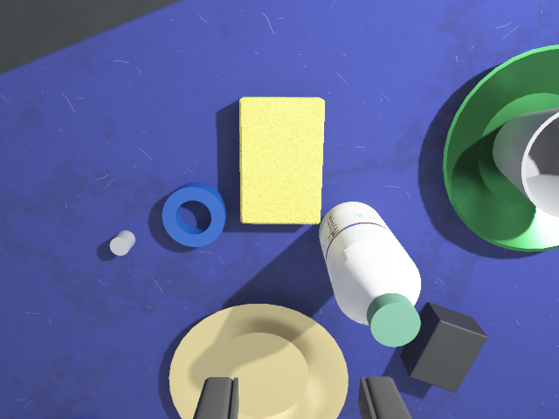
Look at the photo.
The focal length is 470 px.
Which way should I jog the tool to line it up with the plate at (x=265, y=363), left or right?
Left.
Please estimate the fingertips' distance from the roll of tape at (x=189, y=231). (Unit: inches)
About 11.6 inches.
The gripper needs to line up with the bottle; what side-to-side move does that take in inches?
Right 2.3 inches.
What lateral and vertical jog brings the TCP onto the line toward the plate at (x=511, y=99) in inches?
Right 7.9 inches / up 2.2 inches.
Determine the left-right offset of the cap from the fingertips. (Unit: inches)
Left 5.6 inches.
